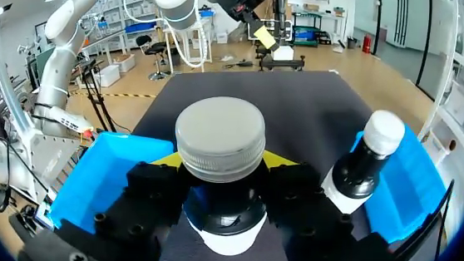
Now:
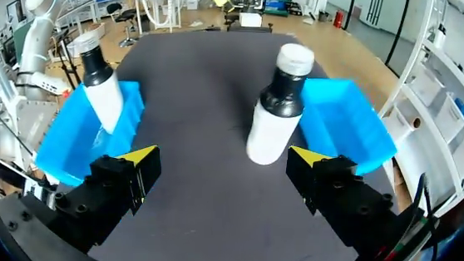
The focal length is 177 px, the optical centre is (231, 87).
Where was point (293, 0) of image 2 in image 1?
[322, 29]
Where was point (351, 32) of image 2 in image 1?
[380, 55]
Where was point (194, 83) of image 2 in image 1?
hidden
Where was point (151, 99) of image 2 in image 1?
hidden
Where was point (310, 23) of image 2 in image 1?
[340, 51]
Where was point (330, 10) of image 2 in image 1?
[358, 35]
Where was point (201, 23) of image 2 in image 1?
[232, 58]
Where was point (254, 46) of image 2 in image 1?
[297, 87]
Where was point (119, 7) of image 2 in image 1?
[148, 39]
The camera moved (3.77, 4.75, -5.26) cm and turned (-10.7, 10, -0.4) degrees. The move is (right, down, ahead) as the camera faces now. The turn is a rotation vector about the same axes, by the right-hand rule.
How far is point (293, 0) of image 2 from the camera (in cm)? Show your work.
Same point in image 1: (322, 29)
Lens distortion: too large to triangulate
Depth: about 408.4 cm
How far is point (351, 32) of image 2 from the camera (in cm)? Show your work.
Same point in image 1: (380, 55)
Lens distortion: too large to triangulate
Depth: about 344.4 cm
